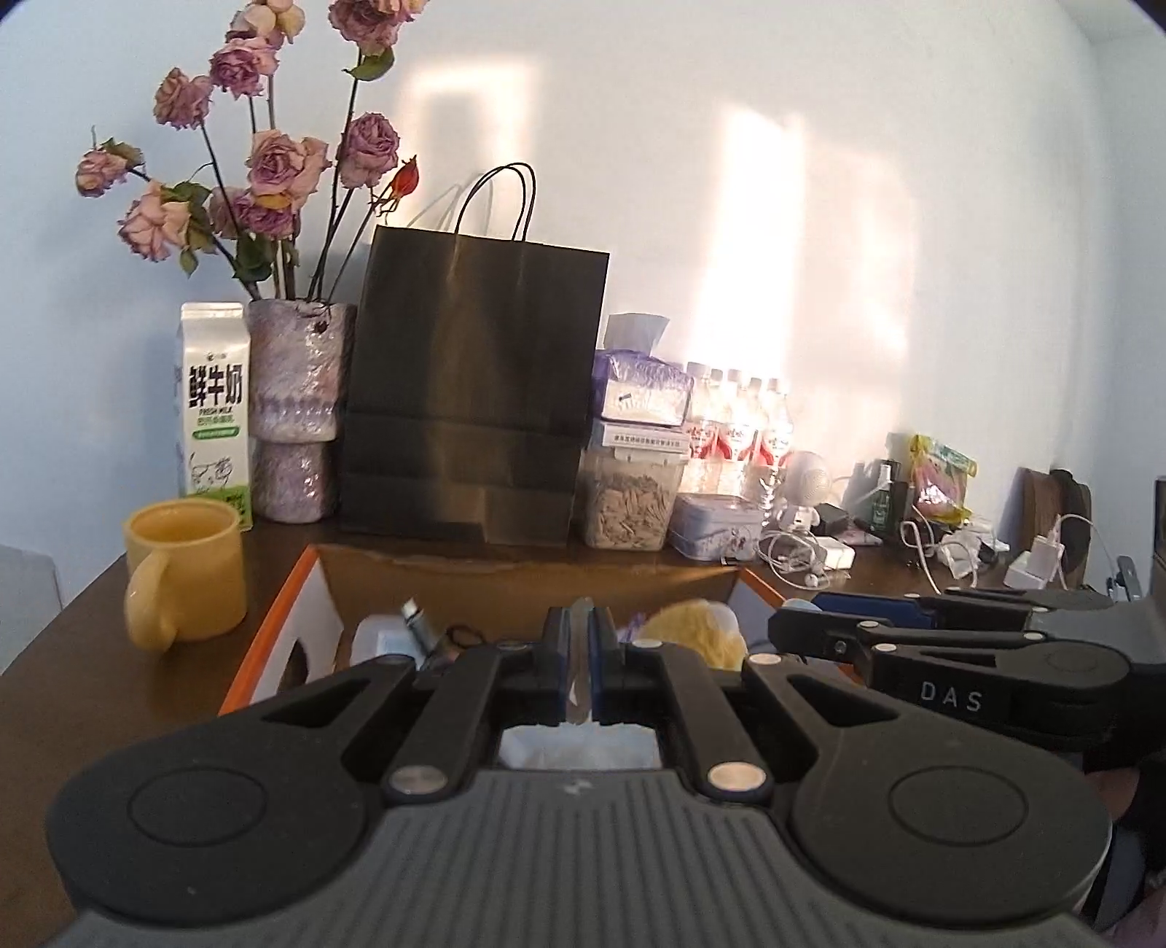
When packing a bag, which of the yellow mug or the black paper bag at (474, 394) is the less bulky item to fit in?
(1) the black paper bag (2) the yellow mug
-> 2
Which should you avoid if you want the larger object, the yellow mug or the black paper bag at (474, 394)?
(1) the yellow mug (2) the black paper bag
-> 1
